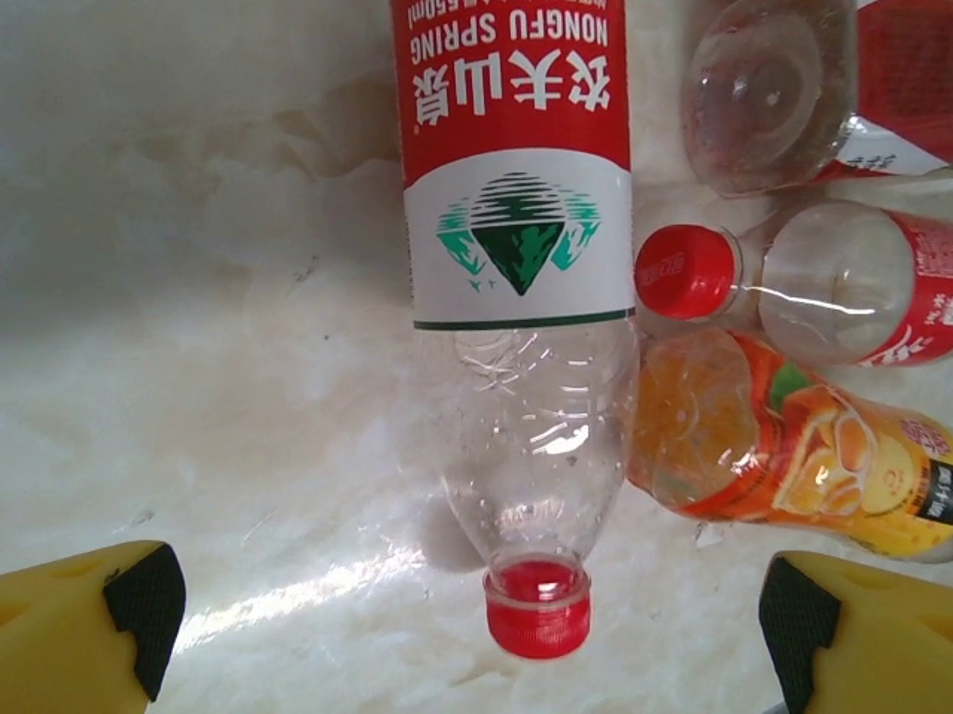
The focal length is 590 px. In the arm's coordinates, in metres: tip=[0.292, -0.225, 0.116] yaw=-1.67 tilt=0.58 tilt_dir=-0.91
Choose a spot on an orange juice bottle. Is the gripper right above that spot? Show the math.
Orange juice bottle: at (775, 461)
Spot straight below the gripper: (333, 451)
Offset right in the picture ≈ 0.115 m
Offset up in the picture ≈ 0.000 m
Picture right, in the arm's axes = (cos(yaw), sin(yaw)) = (cos(-1.67), sin(-1.67)) = (-0.099, -0.995)
Picture up, in the arm's axes = (-sin(yaw), cos(yaw)) = (0.995, -0.099)
Move = offset right × picture right + offset up × picture up = 0.115 × (-0.099, -0.995) + 0.000 × (0.995, -0.099) = (-0.011, -0.114) m
New position = tip + move = (0.292, -0.225) + (-0.011, -0.114) = (0.281, -0.339) m
Distance to move = √((-0.011)² + (-0.114)²) = 0.115 m
Lined up (within 0.02 m)? 0.115 ≥ 0.02, so no
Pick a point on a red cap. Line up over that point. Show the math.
Red cap: at (539, 610)
Spot straight below the gripper: (333, 451)
Offset right in the picture ≈ 0.048 m
Offset up in the picture ≈ -0.042 m
Picture right, in the arm's axes = (cos(yaw), sin(yaw)) = (cos(-1.67), sin(-1.67)) = (-0.099, -0.995)
Picture up, in the arm's axes = (-sin(yaw), cos(yaw)) = (0.995, -0.099)
Move = offset right × picture right + offset up × picture up = 0.048 × (-0.099, -0.995) + (-0.042) × (0.995, -0.099) = (-0.047, -0.044) m
New position = tip + move = (0.292, -0.225) + (-0.047, -0.044) = (0.245, -0.269) m
Distance to move = √((-0.047)² + (-0.044)²) = 0.064 m
Lined up to begin with (within 0.02 m)? 0.064 ≥ 0.02, so no
